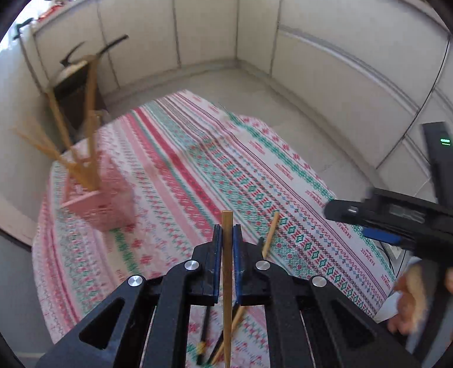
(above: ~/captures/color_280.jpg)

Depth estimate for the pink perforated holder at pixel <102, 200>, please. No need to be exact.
18 cm

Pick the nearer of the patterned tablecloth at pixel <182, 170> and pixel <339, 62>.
the patterned tablecloth at pixel <182, 170>

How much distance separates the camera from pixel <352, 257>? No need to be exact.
22 cm

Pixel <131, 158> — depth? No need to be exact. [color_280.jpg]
31 cm

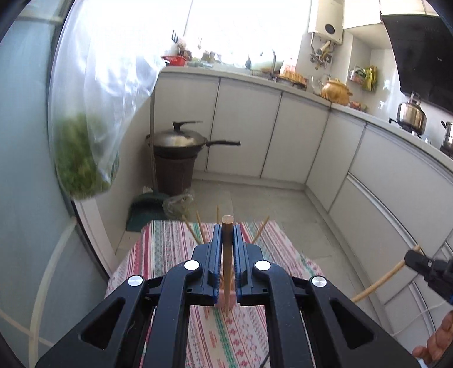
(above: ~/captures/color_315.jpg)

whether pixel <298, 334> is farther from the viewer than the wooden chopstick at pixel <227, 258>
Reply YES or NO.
NO

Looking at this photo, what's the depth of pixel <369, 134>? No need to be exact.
75 cm

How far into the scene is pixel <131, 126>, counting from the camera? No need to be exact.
76 cm

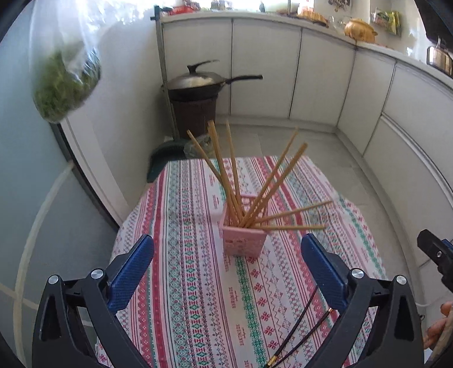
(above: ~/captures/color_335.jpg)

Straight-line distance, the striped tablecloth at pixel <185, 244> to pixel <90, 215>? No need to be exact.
22 cm

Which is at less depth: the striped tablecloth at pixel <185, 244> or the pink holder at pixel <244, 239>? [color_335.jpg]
the pink holder

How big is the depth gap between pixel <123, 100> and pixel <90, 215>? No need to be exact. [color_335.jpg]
24 cm

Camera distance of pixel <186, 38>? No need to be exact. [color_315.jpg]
123 cm

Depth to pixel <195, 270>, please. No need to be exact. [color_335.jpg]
31 cm

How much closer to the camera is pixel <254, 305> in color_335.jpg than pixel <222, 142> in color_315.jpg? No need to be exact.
61 cm

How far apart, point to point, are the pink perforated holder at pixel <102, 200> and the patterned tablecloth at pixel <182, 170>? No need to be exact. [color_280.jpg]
15 cm

